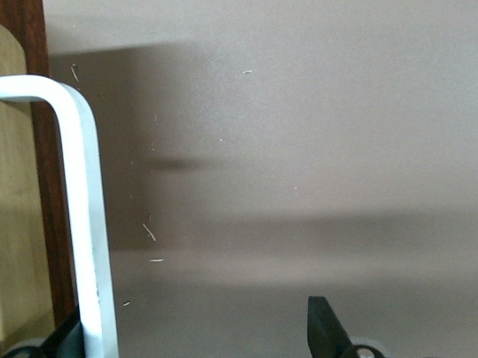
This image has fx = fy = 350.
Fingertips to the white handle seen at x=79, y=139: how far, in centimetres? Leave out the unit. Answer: 9.7
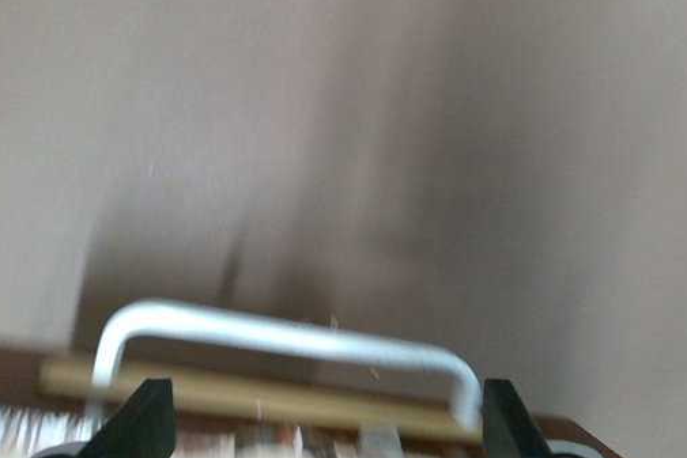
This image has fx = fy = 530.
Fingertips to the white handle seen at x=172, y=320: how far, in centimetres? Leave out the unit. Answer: 9.7
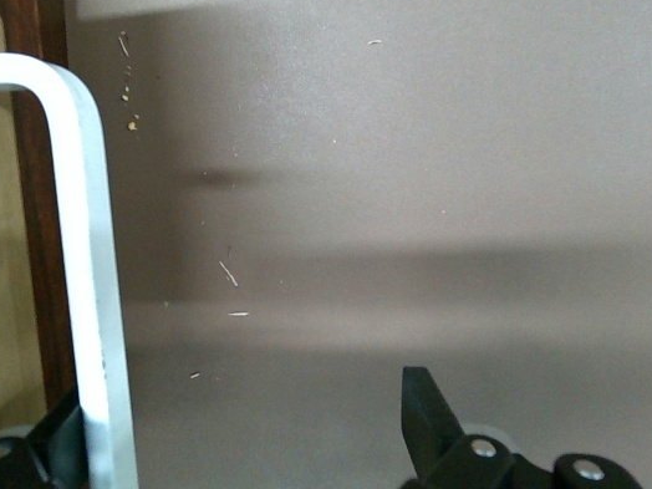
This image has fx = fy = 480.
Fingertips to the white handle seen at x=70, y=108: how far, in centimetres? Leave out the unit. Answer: 10.5
